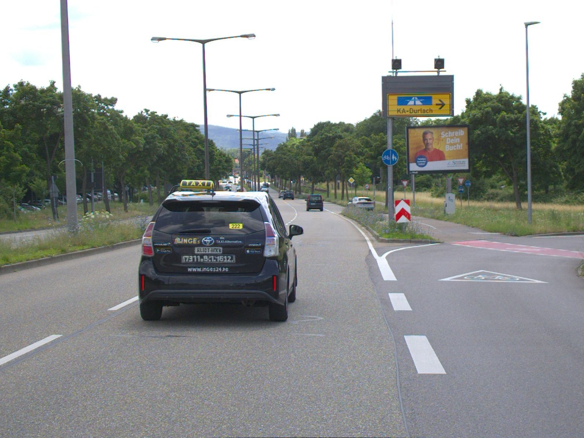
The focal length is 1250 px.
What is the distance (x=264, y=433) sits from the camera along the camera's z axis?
7.88 meters

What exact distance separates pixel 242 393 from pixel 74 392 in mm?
1266

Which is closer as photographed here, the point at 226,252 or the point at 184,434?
the point at 184,434

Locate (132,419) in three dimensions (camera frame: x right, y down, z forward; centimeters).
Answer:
(-106, 132, 833)

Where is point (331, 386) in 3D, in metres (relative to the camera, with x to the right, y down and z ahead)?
(0.31, 1.31, 9.82)

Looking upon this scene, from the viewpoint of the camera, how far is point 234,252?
13.4 meters

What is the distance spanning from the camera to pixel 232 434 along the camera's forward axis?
780cm

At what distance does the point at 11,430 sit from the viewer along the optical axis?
7849 mm

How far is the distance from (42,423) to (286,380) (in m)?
2.49

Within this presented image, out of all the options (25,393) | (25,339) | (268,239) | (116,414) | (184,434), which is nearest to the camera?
(184,434)

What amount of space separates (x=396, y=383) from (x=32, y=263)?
16.3m

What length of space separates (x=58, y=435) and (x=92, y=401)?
4.14ft

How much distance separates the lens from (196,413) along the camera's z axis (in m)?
8.50

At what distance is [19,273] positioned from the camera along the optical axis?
22905mm

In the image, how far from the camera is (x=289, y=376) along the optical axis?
1036 centimetres

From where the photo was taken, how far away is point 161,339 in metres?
12.9

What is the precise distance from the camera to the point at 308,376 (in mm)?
10385

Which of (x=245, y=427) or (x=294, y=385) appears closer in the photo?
(x=245, y=427)

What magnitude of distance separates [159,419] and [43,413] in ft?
2.73

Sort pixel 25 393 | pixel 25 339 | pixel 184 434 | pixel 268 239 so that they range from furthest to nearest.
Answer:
pixel 268 239, pixel 25 339, pixel 25 393, pixel 184 434

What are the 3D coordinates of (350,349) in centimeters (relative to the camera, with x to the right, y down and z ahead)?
(57, 126, 1209)

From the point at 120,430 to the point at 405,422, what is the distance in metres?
1.89

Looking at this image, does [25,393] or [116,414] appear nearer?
[116,414]
